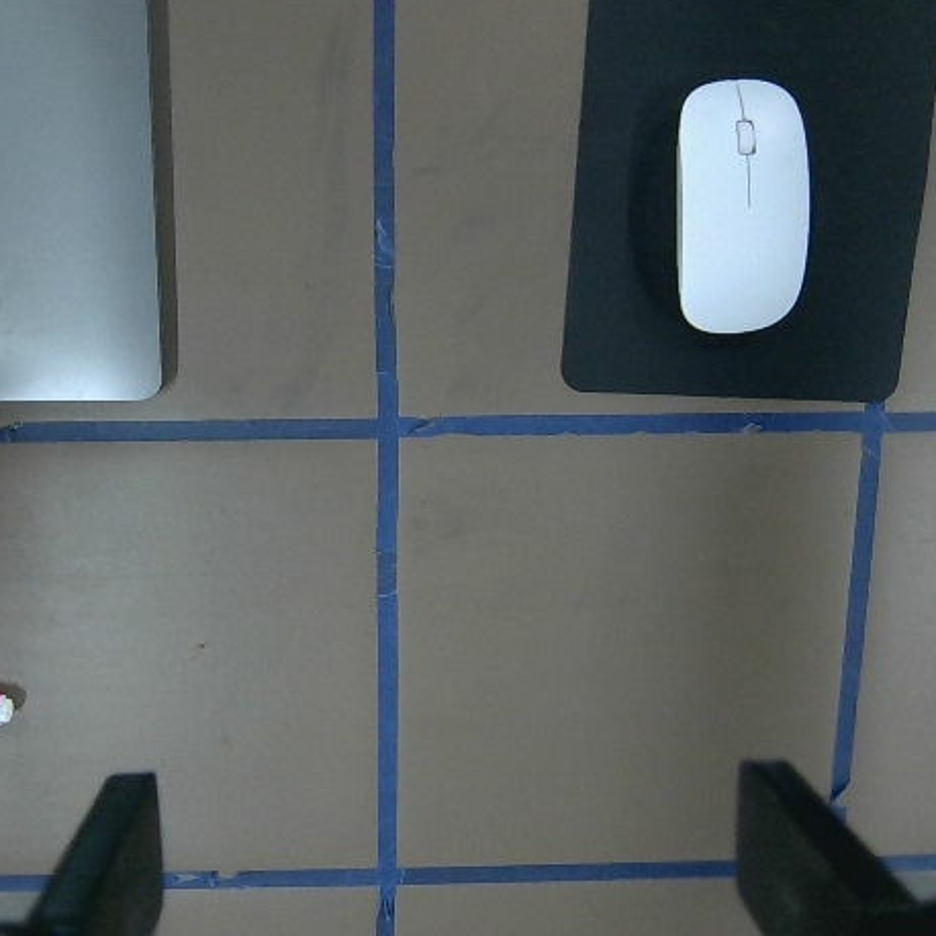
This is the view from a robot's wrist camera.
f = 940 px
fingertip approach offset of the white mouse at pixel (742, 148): 27 centimeters
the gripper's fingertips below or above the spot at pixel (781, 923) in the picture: above
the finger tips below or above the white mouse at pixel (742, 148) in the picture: below
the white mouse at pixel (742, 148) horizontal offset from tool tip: 15 centimeters right
